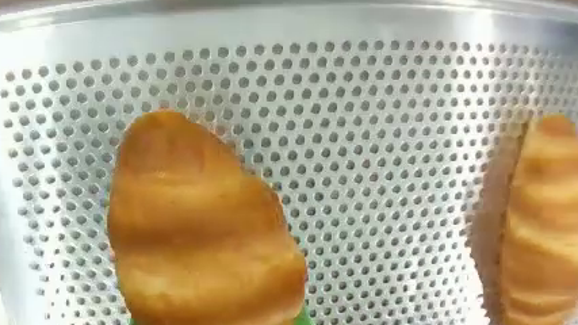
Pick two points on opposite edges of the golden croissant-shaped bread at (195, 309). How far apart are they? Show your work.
Real size ≈ 4.2 cm
Opposite edges: (136, 323), (304, 284)
Size in pixels = √((304 − 136)² + (323 − 284)²) = 172 px
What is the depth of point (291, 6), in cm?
20.3
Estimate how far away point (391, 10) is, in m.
0.207
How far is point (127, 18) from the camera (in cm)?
19.9
